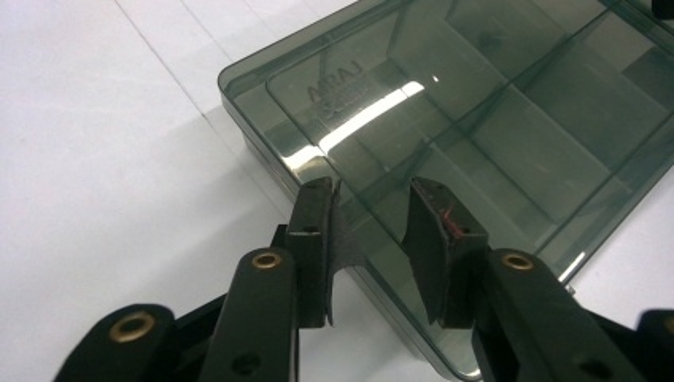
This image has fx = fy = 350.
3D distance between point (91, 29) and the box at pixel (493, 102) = 21 cm
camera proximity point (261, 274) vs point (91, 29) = Point (261, 274)
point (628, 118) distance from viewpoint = 14 cm
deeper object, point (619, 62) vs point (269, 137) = Point (619, 62)
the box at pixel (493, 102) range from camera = 15 cm
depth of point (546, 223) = 16 cm
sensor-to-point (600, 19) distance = 17 cm
